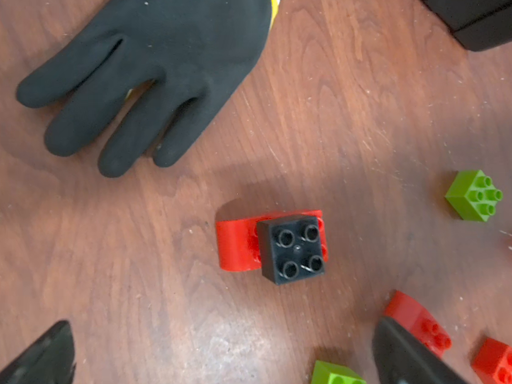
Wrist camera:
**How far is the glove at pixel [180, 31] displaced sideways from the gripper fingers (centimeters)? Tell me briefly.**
3.2 cm left, approximately.

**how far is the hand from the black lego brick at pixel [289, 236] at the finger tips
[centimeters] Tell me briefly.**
Roughly 8.5 cm.

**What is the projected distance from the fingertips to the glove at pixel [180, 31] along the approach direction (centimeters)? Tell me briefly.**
Roughly 16.4 cm ahead of the tips.

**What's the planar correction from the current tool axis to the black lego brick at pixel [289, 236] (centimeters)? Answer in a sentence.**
The gripper should go 3.5 cm right and 2.8 cm down.

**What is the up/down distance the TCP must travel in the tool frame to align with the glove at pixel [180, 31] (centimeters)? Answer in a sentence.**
The glove at pixel [180, 31] is 6.4 cm up.

